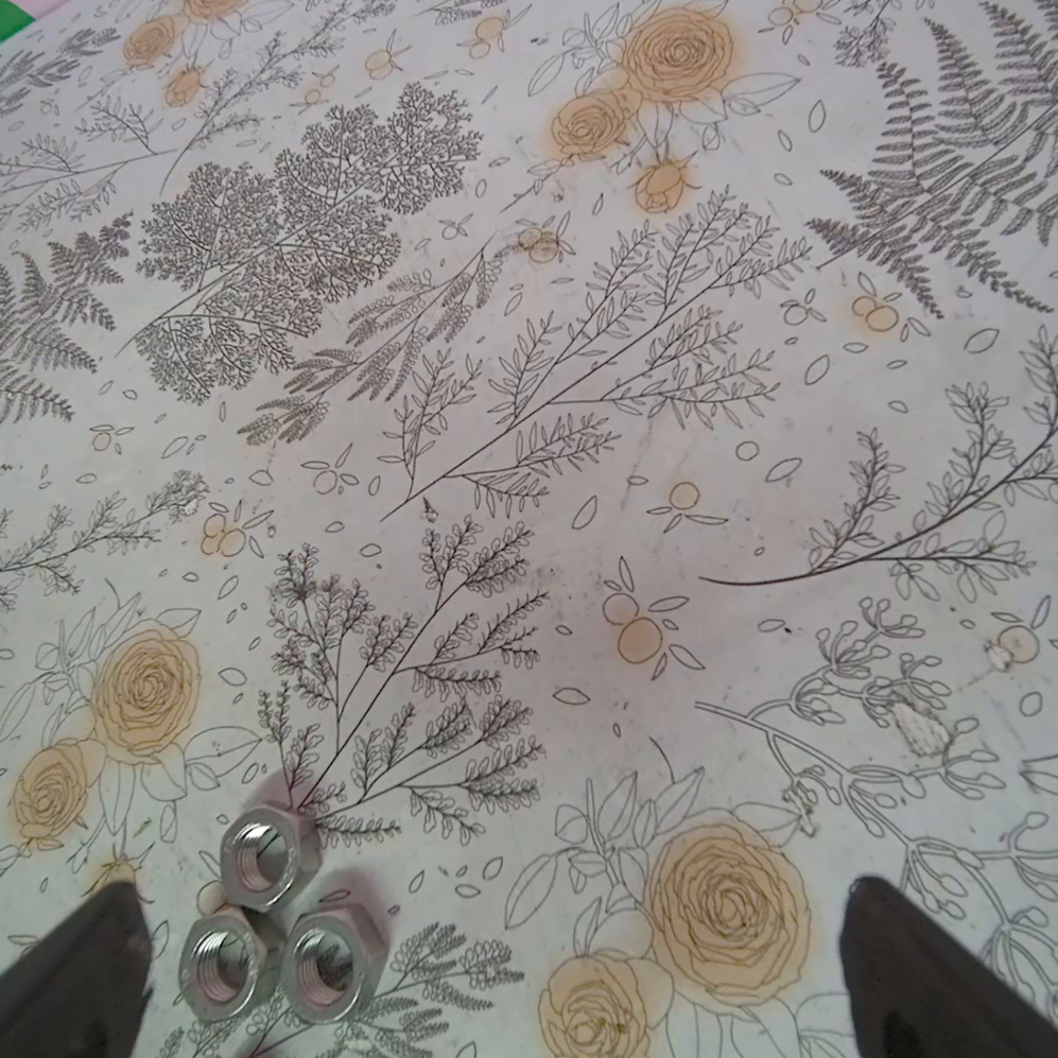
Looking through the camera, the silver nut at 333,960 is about 19.1 cm away.
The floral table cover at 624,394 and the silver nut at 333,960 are 17.5 cm apart.
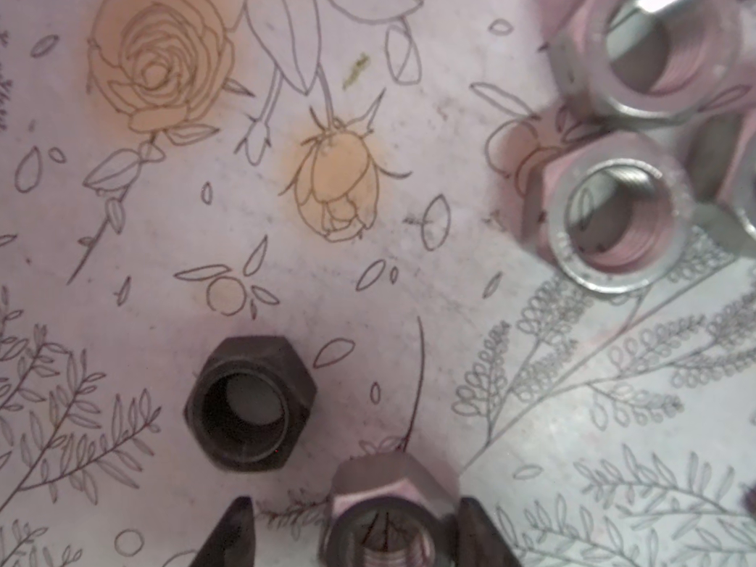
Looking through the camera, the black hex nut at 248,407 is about 9.2 cm away.
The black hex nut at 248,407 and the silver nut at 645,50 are 9.2 cm apart.
